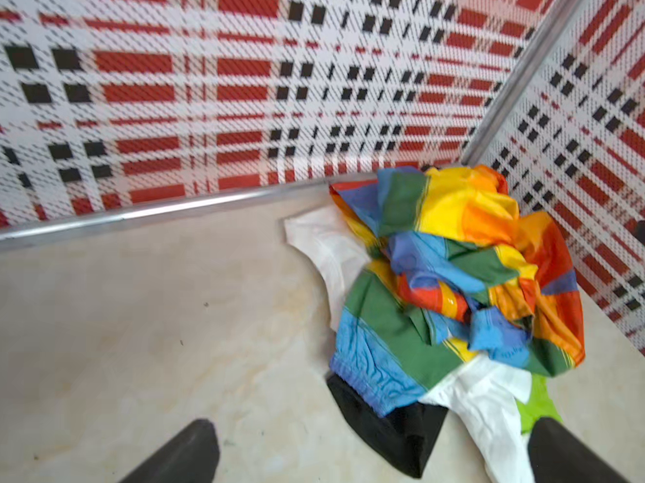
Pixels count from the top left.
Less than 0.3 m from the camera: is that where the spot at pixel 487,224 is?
Nope
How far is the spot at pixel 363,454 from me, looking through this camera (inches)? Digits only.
13.5
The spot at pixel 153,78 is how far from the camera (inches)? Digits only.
15.9
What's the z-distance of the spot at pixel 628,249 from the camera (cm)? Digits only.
54.0
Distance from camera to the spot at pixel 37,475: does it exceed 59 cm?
Nope
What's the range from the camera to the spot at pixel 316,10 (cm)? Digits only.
41.7
